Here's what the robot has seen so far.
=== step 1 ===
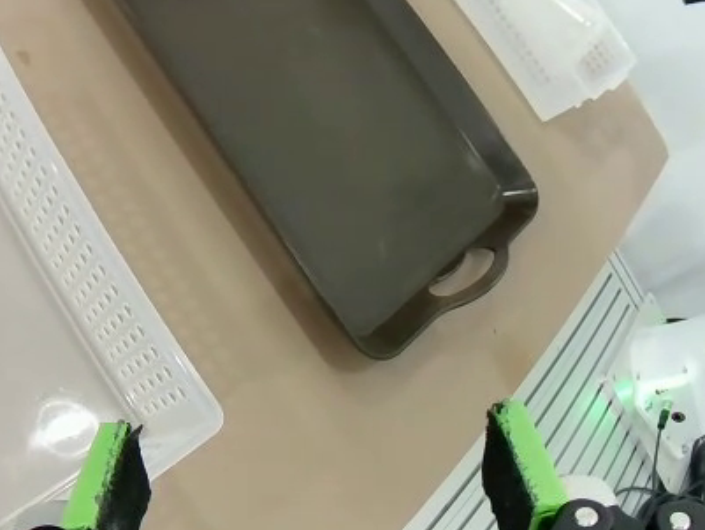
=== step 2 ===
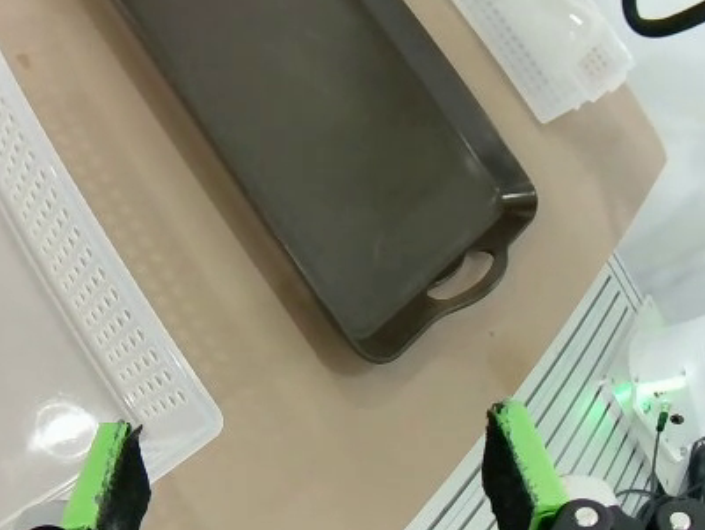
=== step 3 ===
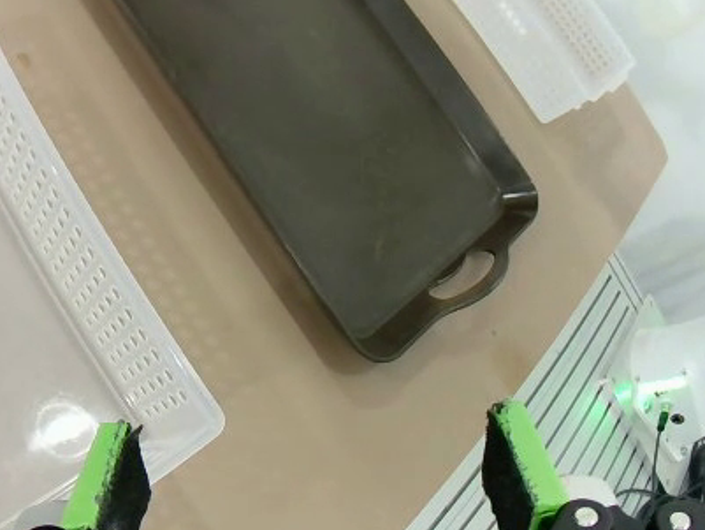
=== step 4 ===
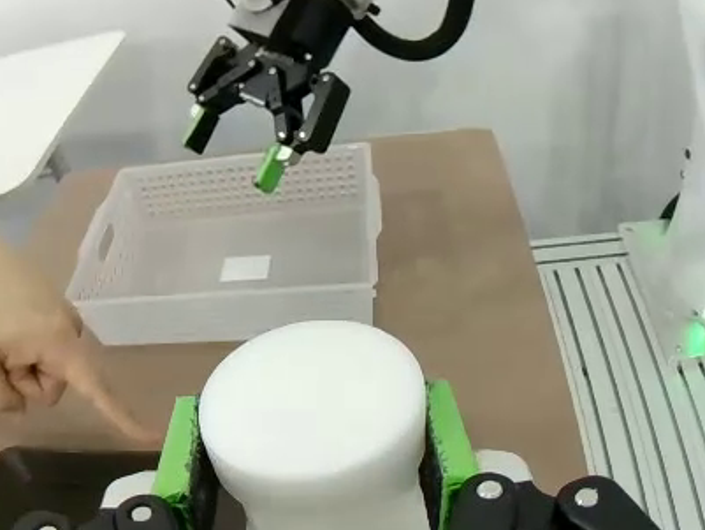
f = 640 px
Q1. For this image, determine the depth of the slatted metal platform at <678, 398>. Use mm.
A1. 643

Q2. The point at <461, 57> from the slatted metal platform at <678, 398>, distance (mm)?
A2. 974

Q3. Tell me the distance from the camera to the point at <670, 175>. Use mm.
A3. 1575

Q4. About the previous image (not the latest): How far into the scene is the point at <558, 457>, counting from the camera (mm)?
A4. 740

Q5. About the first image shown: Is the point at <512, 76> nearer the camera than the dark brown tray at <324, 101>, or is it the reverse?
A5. dark brown tray at <324, 101>

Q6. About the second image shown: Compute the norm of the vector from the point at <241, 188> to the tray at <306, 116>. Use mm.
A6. 109

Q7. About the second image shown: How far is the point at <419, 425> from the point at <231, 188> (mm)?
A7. 216

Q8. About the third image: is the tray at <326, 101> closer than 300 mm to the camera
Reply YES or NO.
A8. NO

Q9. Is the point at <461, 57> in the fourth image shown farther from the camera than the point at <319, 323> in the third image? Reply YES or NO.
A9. YES

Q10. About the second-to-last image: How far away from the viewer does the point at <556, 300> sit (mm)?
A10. 603

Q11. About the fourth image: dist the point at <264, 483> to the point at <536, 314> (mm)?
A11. 488

